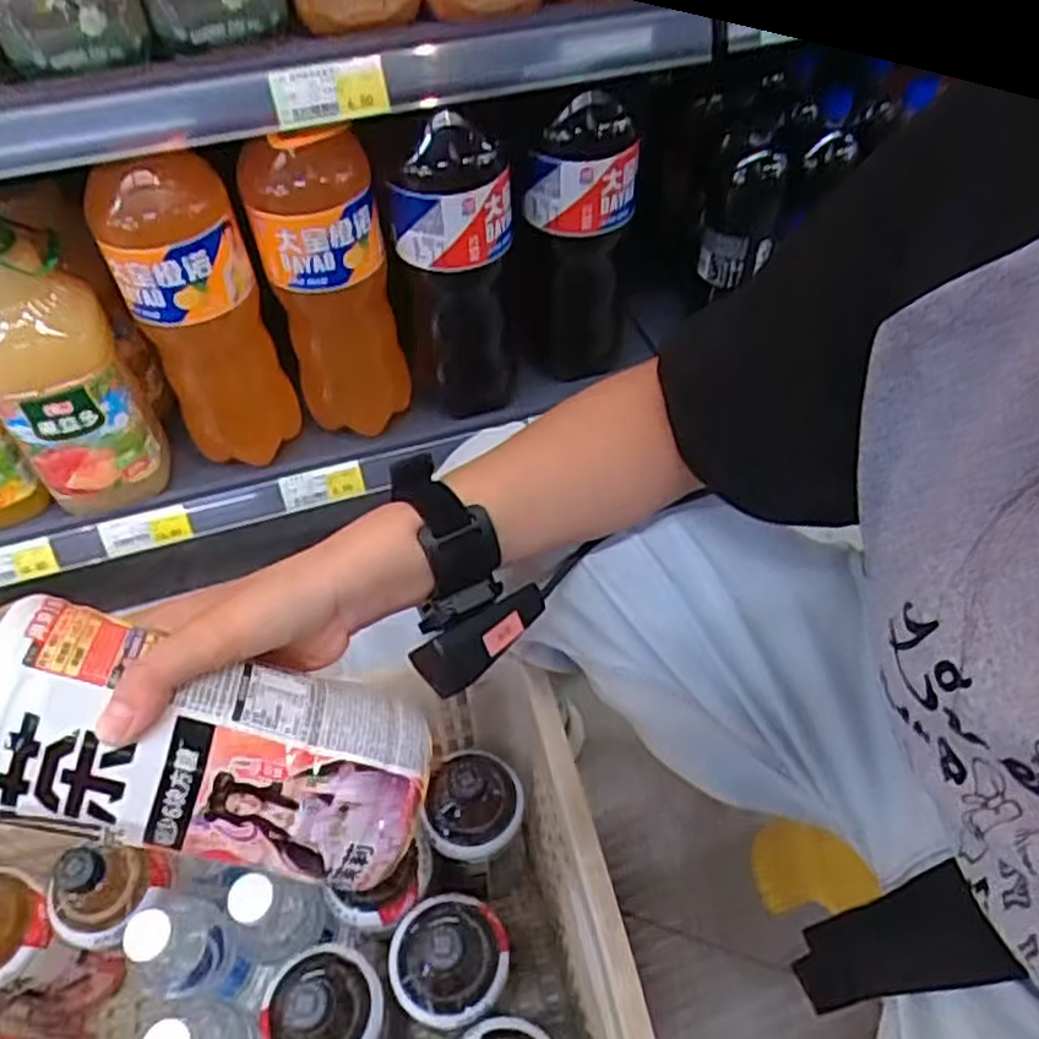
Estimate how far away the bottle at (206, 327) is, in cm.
76.1
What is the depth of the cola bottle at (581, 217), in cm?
81.1
